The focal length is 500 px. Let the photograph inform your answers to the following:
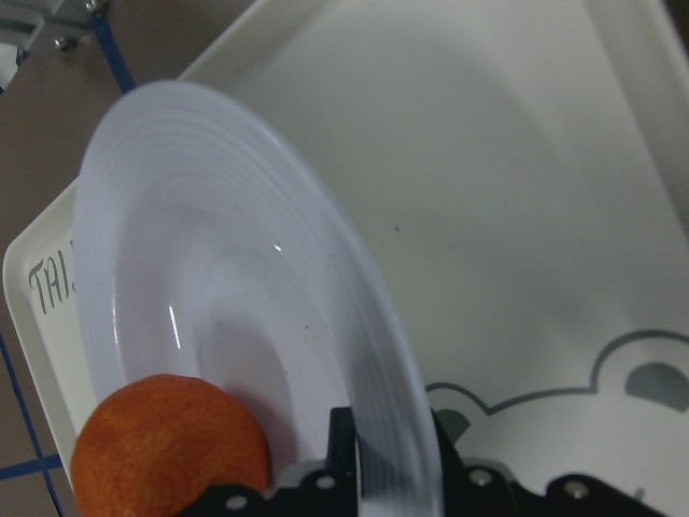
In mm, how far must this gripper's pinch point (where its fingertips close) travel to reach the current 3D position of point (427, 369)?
35

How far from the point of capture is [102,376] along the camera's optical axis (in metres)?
0.228

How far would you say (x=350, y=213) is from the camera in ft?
0.634

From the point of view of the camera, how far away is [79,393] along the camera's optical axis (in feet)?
1.058

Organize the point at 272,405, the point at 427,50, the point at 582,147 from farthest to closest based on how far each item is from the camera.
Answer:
the point at 272,405, the point at 427,50, the point at 582,147

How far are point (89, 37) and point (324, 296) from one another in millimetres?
218

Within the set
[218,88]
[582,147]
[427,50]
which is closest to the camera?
[582,147]

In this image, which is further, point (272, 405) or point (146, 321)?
point (146, 321)

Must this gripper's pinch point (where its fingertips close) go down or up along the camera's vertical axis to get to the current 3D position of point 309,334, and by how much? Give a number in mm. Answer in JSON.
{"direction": "up", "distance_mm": 31}

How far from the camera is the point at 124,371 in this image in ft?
0.740

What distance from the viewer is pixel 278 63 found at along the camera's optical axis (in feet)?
0.653

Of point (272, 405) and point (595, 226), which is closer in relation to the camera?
point (595, 226)

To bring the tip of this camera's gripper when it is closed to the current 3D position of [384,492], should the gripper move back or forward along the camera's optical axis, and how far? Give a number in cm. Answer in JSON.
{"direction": "back", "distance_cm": 3.7}

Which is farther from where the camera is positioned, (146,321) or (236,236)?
(146,321)

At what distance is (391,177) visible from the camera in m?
0.181

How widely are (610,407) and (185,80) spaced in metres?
0.205

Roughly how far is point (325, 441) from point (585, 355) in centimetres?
9.1

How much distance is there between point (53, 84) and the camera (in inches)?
11.37

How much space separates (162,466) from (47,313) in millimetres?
223

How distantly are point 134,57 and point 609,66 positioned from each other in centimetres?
21.4

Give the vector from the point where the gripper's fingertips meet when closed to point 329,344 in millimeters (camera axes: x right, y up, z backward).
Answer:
(-17, 29, -7)

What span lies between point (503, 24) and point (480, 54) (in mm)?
10

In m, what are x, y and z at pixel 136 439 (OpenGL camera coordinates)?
(-0.068, -0.059, -0.161)

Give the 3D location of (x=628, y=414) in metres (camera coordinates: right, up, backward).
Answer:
(0.085, -0.047, -0.151)

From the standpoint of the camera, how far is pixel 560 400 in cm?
16.1

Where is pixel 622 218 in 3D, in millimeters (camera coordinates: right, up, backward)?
(79, 12, -144)

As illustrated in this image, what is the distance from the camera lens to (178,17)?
22.7 centimetres
